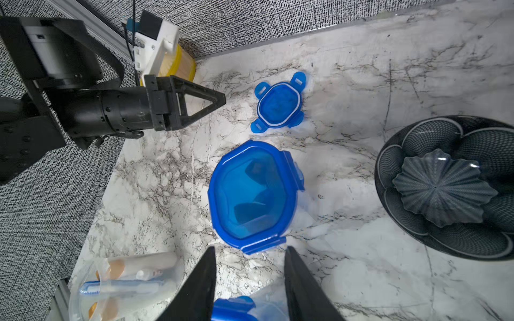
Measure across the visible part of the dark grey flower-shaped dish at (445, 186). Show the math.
True size ≈ 11.4 cm
Opposite edges: (444, 116), (444, 252)
Size in the image = 252 - 116 = 136 px
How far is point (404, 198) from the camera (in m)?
0.20
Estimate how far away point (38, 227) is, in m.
0.53
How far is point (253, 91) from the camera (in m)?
0.39
